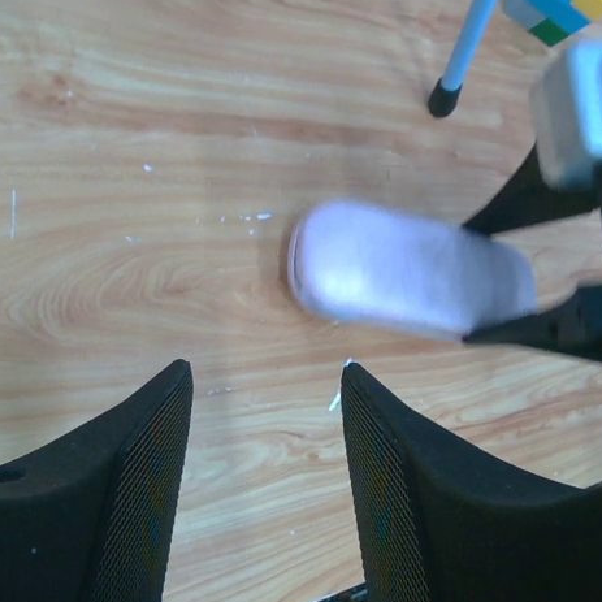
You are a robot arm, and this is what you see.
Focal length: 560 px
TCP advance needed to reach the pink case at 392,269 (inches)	5
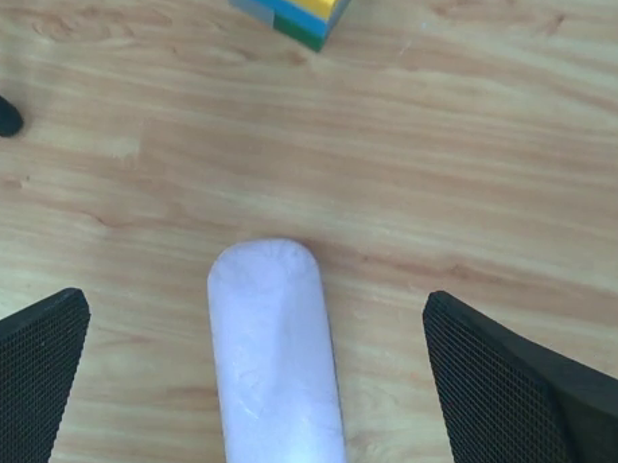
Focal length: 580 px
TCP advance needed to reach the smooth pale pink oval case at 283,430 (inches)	1
